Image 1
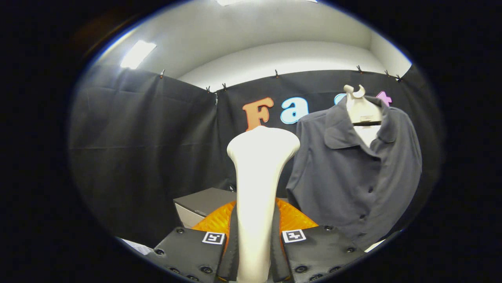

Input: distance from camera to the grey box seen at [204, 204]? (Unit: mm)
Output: 524 mm
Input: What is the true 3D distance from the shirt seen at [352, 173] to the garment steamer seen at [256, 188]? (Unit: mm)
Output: 268 mm
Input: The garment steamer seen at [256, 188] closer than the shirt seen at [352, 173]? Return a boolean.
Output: true
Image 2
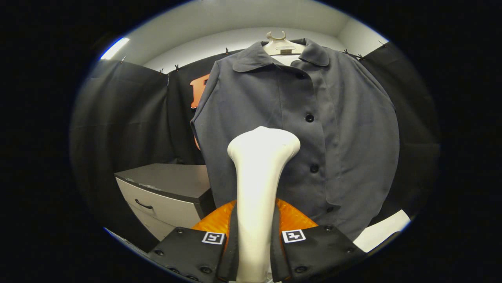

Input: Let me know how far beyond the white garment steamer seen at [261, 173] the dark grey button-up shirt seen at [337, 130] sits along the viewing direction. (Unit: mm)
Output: 73 mm
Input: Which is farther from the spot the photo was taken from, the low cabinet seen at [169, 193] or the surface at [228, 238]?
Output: the low cabinet seen at [169, 193]
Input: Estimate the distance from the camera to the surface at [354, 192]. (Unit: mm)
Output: 175 mm
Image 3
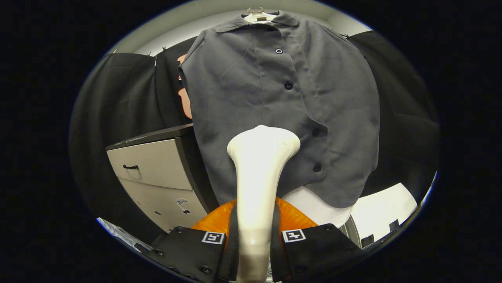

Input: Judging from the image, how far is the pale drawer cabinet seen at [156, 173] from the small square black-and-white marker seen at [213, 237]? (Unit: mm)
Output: 321 mm
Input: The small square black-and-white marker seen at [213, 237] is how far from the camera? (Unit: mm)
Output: 59 mm
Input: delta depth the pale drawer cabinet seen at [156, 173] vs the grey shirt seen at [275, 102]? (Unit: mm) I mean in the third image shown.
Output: 58 mm
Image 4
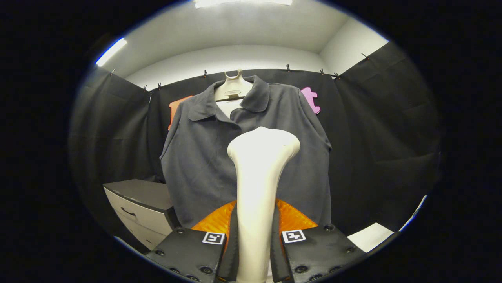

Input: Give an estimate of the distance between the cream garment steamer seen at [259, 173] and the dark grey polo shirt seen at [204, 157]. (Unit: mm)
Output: 226 mm
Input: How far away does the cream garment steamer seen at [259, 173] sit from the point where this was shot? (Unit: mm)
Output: 121 mm
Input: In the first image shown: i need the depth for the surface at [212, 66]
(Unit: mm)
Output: 2089 mm
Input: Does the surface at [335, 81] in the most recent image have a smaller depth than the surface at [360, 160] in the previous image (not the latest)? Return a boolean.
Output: false
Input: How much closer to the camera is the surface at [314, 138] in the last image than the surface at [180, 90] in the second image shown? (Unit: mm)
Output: 719 mm
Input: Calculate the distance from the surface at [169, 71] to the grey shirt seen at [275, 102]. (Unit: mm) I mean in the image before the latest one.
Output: 1276 mm
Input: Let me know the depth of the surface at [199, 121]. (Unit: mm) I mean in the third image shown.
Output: 218 mm
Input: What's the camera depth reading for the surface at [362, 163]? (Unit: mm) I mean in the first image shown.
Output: 227 mm
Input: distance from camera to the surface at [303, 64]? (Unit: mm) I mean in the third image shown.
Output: 188 mm
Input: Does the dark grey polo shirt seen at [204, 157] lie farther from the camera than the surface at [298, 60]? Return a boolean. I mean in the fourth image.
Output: false
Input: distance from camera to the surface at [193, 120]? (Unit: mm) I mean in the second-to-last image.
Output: 218 mm
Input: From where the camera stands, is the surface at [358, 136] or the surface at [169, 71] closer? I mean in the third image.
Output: the surface at [358, 136]
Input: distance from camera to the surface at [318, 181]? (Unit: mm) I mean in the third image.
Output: 221 mm
